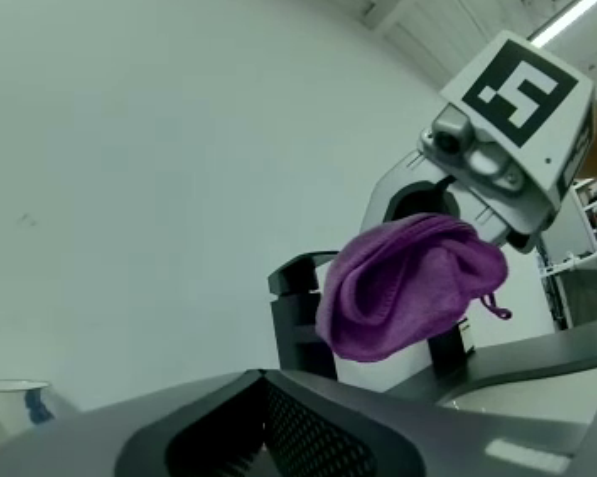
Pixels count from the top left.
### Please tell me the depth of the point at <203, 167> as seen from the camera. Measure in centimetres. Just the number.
32.5

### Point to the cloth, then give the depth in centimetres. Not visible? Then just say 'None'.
<412, 284>, 13.0 cm

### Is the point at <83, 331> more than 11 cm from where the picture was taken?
Yes

